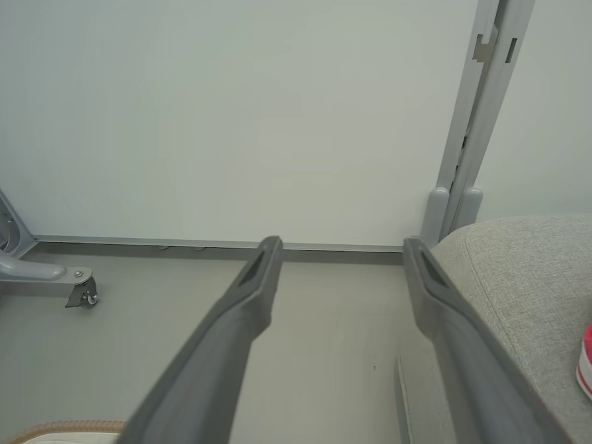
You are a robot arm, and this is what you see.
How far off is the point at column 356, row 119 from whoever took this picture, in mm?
Approximately 519 mm.
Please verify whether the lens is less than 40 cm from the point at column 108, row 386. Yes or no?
no
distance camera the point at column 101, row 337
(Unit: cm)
Looks like 63.3 cm.
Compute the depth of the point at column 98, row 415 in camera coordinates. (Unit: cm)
About 51.3 cm.
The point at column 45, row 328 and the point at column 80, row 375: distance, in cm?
The distance is about 16.5 cm.
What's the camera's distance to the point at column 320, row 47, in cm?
Maybe 46.3 cm.
